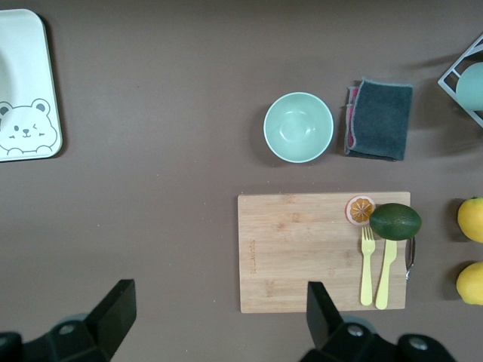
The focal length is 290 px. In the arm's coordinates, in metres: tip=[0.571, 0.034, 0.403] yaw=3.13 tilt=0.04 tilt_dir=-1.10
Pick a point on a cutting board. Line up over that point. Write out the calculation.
Cutting board: at (297, 237)
Spot straight below the gripper: (239, 196)
Gap right in the picture ≈ 0.111 m
Gap up in the picture ≈ -0.082 m
Picture right, in the arm's axes = (cos(yaw), sin(yaw)) = (cos(3.13), sin(3.13)) = (-1.000, 0.012)
Picture up, in the arm's axes = (-sin(yaw), cos(yaw)) = (-0.012, -1.000)
Move = gap right · picture right + gap up · picture up = 0.111 · (-1.000, 0.012) + (-0.082) · (-0.012, -1.000) = (-0.110, 0.083) m
Target = tip + move = (0.571, 0.034) + (-0.110, 0.083) = (0.461, 0.117) m
Distance to move = √((-0.110)² + 0.083²) = 0.138 m
Lined up to begin with (within 0.02 m)? 0.138 ≥ 0.02, so no
